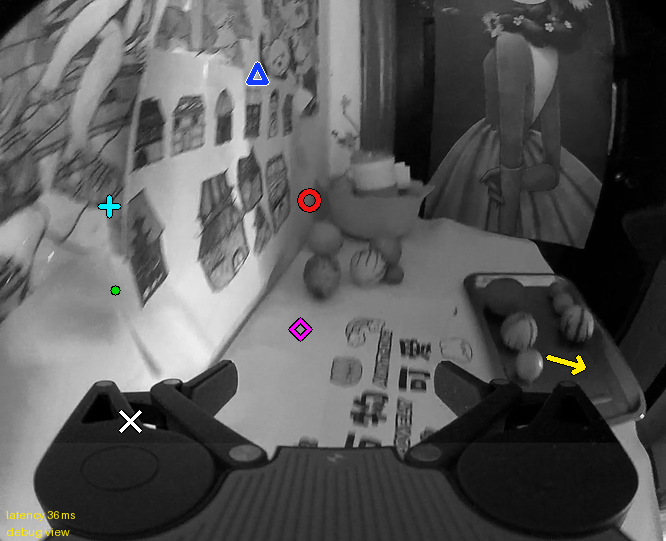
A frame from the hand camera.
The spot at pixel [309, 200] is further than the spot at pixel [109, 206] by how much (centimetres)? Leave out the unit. 38.8
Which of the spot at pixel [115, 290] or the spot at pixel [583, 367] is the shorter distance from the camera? spot at pixel [115, 290]
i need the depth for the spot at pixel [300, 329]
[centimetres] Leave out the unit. 36.3
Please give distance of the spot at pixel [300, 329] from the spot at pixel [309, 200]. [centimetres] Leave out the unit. 27.4
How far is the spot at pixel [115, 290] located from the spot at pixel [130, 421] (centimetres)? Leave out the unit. 14.7
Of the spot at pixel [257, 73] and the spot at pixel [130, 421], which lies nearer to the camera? spot at pixel [130, 421]
